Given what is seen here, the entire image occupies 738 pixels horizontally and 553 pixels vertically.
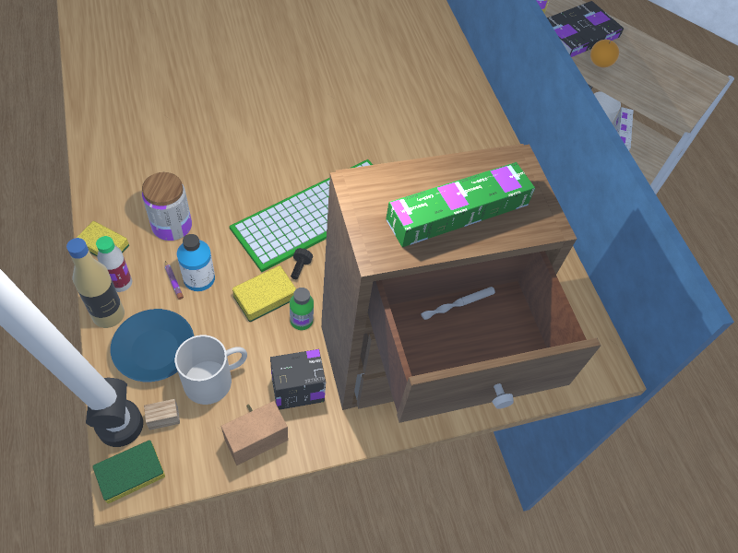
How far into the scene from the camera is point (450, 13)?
6.309 ft

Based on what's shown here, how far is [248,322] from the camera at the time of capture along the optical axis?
4.459ft

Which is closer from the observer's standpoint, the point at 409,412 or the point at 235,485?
the point at 409,412

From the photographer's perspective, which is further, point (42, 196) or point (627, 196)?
point (42, 196)

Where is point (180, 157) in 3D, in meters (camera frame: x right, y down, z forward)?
(-0.422, -0.268, 1.567)

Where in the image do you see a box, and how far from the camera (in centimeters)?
(458,204), 92.4 centimeters

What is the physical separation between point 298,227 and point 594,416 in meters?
0.784

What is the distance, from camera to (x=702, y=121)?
2075 millimetres

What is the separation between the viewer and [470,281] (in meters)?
1.047

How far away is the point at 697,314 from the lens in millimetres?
1168

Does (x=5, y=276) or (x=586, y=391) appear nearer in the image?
(x=5, y=276)

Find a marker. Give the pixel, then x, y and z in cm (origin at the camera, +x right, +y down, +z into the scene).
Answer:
[173,281], at (-38.5, 1.0, 138.0)

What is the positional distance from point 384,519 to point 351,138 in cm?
111.9

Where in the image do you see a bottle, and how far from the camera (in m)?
(95, 286), 1.210 m

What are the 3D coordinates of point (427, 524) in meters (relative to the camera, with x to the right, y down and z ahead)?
(0.172, 0.730, 2.055)

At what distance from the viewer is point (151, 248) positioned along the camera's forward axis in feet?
4.695

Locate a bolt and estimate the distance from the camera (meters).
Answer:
(302,260), 1.416 meters

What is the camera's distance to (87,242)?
1.394 m

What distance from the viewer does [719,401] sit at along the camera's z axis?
235.4 cm

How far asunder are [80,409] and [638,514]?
5.692ft

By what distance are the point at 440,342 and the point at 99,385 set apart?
1.705 ft
